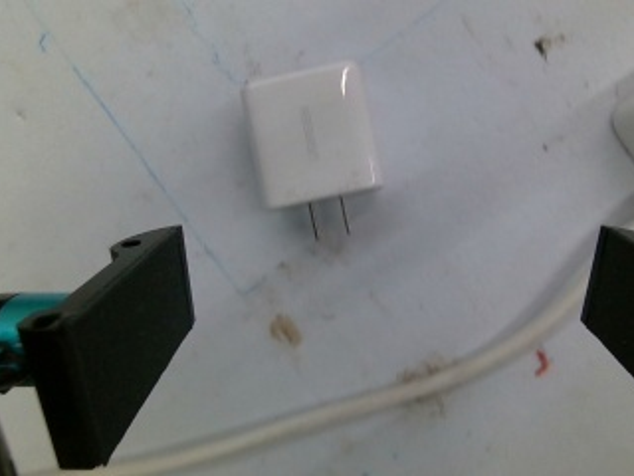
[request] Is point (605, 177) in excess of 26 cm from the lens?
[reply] no
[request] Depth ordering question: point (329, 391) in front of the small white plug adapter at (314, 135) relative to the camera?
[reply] no
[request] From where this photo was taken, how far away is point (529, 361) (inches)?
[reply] ~7.1 in
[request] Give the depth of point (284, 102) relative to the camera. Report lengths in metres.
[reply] ~0.161 m
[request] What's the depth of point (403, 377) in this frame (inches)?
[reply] ~7.3 in
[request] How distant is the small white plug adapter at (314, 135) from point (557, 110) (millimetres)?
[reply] ~107 mm
